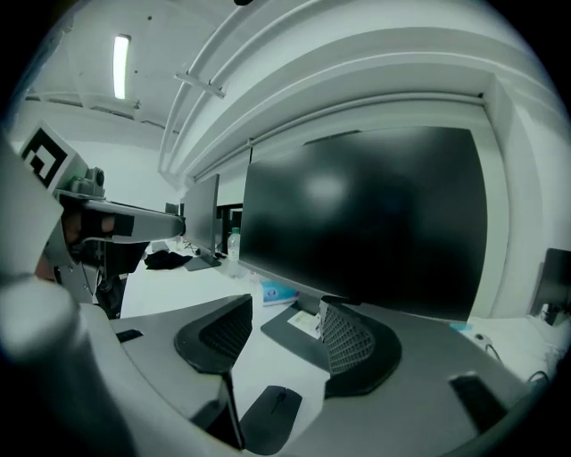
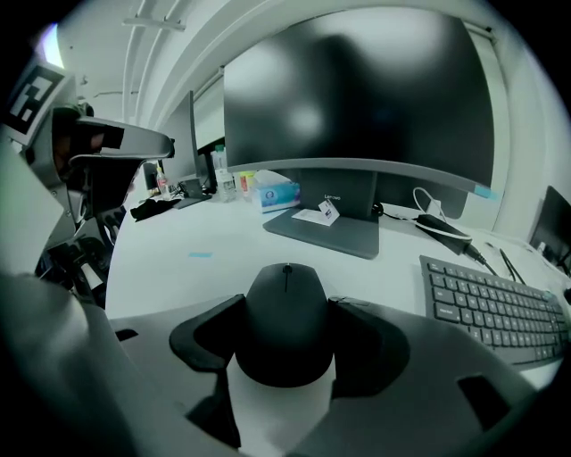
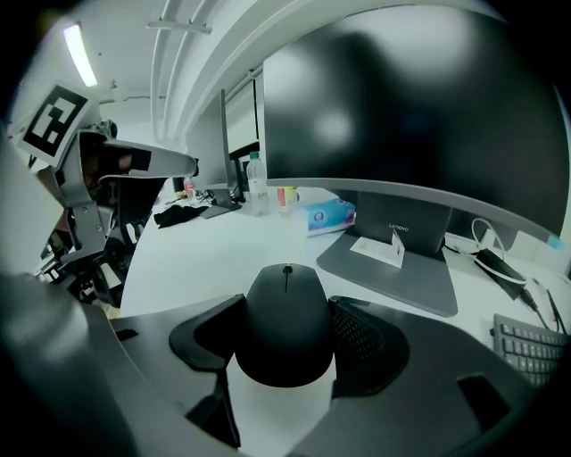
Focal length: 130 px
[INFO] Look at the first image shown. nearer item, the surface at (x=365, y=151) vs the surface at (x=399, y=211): surface at (x=399, y=211)
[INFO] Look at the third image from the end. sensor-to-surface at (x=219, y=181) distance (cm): 150.5
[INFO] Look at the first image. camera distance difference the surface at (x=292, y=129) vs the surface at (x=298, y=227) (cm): 57.6
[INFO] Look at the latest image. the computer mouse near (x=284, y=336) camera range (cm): 7.4
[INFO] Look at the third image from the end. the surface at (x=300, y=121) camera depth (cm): 77.5
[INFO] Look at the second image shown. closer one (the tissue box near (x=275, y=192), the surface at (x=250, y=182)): tissue box near (x=275, y=192)
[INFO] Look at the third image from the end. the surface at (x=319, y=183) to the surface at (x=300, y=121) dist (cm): 84.2
